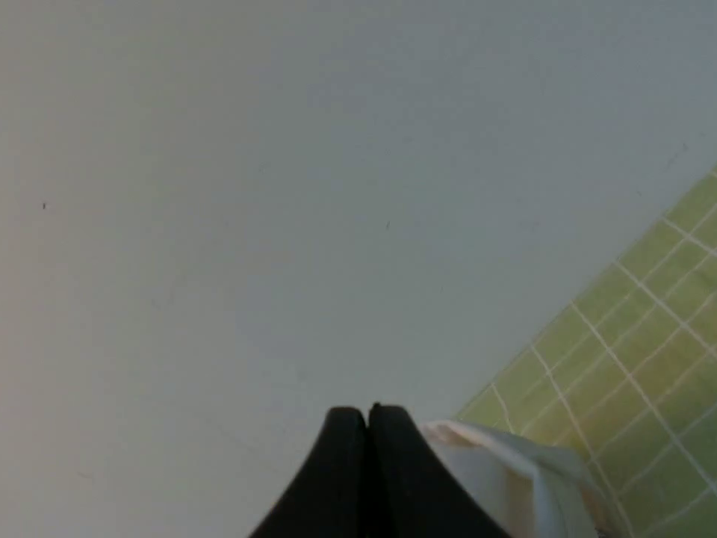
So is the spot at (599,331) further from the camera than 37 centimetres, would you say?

yes

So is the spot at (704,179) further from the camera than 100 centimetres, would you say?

no

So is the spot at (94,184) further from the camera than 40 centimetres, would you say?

yes

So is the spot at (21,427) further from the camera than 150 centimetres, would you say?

no

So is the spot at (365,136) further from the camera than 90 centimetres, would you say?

no

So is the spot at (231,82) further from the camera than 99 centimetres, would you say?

no

